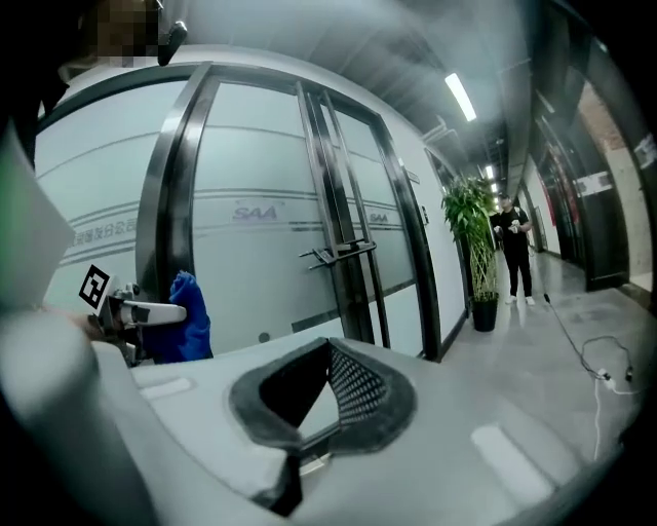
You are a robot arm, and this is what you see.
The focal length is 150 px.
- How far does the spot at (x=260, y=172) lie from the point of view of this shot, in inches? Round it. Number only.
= 27
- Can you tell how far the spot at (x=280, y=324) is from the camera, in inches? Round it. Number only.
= 25
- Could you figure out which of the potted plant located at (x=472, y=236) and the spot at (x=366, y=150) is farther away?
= potted plant located at (x=472, y=236)
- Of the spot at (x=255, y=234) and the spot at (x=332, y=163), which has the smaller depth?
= spot at (x=255, y=234)
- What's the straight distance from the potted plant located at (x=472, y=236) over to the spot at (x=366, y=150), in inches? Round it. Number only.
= 59
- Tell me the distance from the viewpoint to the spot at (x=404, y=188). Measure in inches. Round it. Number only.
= 50
